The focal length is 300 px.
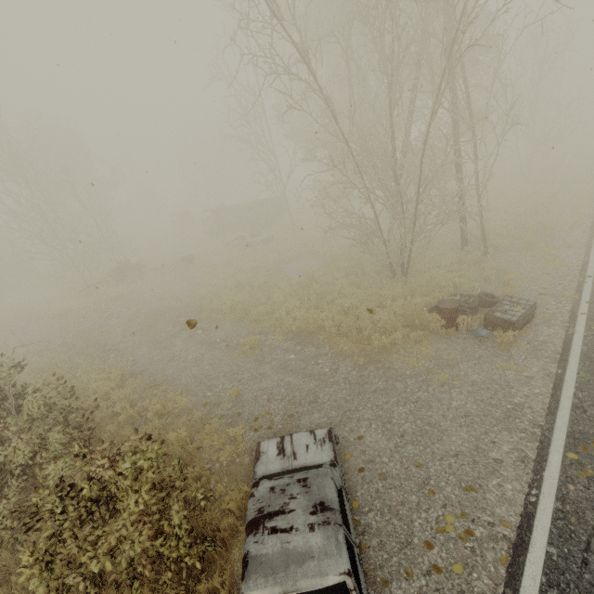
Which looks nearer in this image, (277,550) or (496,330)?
(277,550)

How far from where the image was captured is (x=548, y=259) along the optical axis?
1115 centimetres

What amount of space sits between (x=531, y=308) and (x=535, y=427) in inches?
153

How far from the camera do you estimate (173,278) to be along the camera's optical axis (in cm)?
2053

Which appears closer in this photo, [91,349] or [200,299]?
[91,349]

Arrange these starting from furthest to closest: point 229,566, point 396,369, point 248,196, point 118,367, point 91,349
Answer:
1. point 248,196
2. point 91,349
3. point 118,367
4. point 396,369
5. point 229,566

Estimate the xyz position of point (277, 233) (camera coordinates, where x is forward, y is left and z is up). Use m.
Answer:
(23.78, 1.52, 5.09)

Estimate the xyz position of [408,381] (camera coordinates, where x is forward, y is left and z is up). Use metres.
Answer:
(7.46, -2.81, -2.13)

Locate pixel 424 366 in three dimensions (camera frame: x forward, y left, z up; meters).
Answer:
(7.82, -3.36, -1.82)

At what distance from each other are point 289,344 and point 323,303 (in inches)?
83.2

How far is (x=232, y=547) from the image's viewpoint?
16.7ft

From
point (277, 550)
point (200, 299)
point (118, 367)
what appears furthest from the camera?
point (200, 299)

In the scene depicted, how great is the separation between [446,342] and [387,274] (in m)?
5.22

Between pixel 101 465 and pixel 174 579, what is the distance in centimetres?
207

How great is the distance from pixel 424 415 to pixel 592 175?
24142mm

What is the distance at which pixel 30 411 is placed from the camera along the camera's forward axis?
21.9 ft

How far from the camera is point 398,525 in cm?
480

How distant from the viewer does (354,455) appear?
6.04m

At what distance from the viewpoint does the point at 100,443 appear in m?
4.61

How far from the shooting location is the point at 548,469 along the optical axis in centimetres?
492

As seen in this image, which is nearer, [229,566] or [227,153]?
[229,566]

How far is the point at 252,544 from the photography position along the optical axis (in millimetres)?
3938

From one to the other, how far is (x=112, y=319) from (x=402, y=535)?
16550mm
